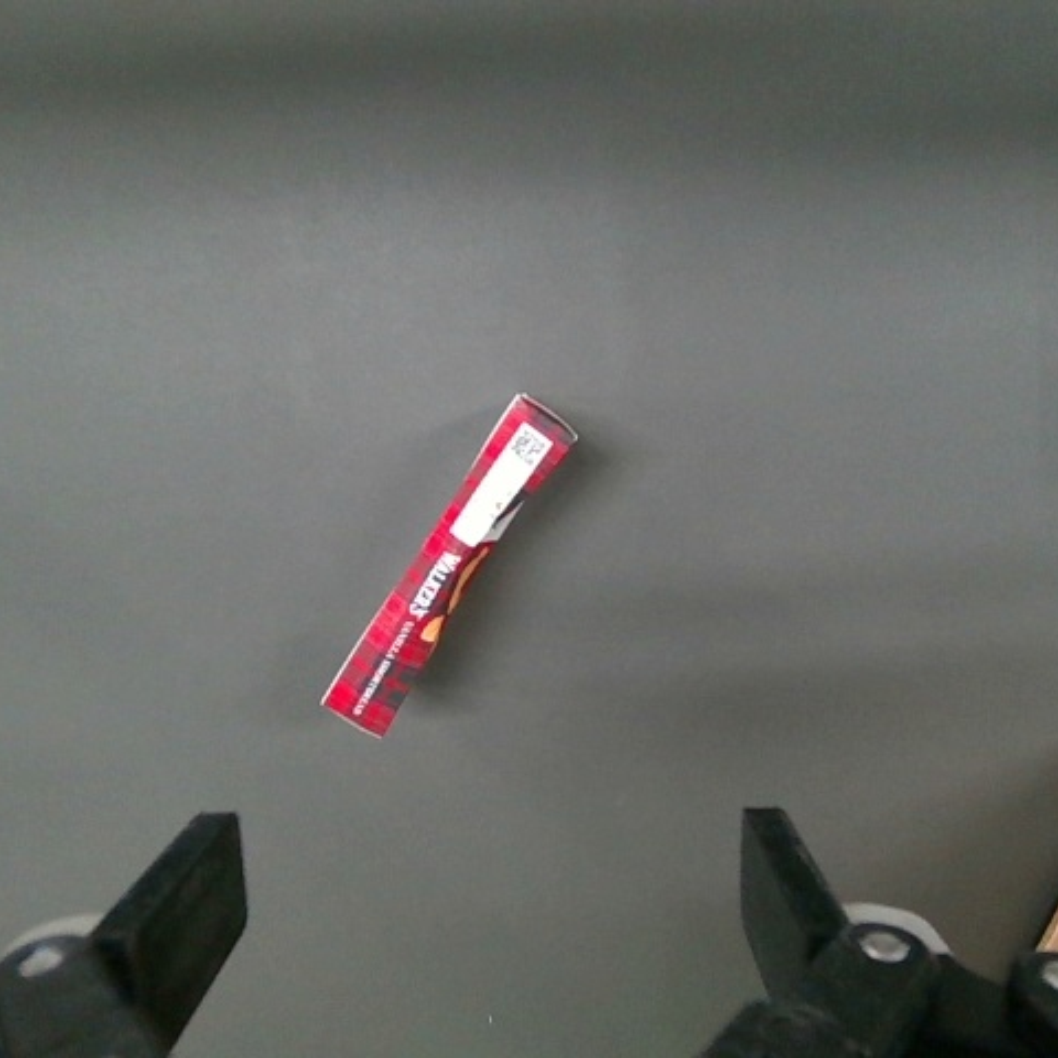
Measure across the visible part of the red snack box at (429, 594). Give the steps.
True size ≈ 21.7 cm
Edge pixels: (348, 720), (550, 410)
Apparent size = √((550 - 348)² + (720 - 410)²) = 370 px
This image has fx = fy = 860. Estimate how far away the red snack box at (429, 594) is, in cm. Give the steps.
Depth = focal length × true size / apparent size = 860 × 21.7 / 370 = 50.4 cm
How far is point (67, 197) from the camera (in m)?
0.525
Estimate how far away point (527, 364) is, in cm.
54.3
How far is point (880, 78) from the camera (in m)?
0.516
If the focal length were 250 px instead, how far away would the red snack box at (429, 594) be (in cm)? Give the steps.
Depth = focal length × true size / apparent size = 250 × 21.7 / 370 = 14.7 cm
